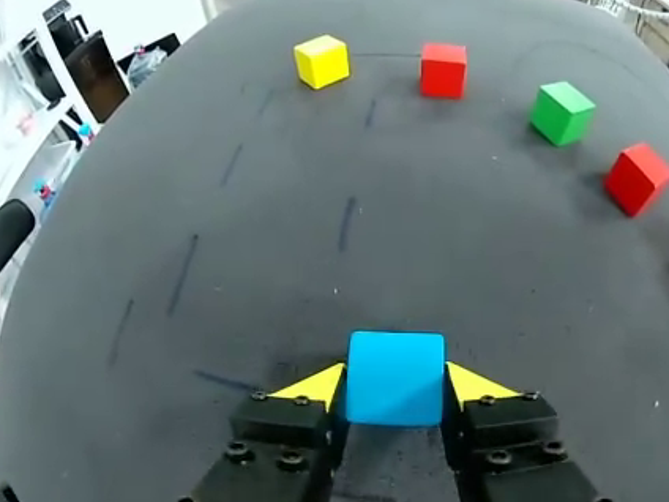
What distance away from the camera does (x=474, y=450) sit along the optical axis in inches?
2.43

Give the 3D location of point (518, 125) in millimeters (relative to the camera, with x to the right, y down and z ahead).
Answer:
(120, -85, 185)

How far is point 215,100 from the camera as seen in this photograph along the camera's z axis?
0.254 m

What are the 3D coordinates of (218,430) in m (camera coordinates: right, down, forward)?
(-0.053, 0.076, 0.123)

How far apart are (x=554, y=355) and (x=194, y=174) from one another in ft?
0.751

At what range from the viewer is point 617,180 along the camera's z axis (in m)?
0.137

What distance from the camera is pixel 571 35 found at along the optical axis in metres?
0.263

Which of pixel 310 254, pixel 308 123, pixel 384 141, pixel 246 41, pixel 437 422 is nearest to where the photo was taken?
pixel 437 422

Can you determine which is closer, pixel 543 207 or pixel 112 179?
pixel 543 207

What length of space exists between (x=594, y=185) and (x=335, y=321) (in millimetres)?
169

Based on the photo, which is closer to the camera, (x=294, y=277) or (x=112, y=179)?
(x=294, y=277)

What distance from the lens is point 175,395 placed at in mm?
133

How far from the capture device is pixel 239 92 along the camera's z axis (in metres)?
0.253

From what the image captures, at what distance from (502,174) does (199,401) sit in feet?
0.639

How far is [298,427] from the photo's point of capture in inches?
2.78

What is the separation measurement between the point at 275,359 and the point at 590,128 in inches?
9.97

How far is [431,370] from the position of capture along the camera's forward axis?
9.8 cm

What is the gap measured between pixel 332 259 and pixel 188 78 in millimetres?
280

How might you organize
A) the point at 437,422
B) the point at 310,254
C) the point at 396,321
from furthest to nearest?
the point at 310,254 → the point at 396,321 → the point at 437,422

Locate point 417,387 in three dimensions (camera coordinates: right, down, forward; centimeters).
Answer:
(2.5, 4.3, 9.6)

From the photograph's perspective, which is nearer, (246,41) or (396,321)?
(396,321)

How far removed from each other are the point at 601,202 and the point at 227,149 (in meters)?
0.241

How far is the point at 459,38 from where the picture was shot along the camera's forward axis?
260mm
